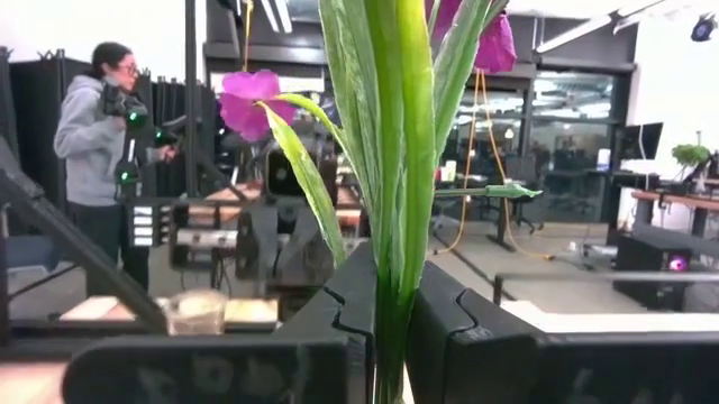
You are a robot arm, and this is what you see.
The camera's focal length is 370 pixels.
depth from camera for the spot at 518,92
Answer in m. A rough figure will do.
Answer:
4.3 m
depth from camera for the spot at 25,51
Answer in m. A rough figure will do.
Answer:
3.0 m
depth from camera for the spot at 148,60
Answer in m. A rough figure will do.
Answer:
3.5 m
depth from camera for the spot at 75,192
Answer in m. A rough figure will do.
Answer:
1.6 m
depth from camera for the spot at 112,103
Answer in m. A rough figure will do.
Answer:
1.6 m
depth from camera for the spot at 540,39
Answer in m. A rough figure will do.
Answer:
4.1 m
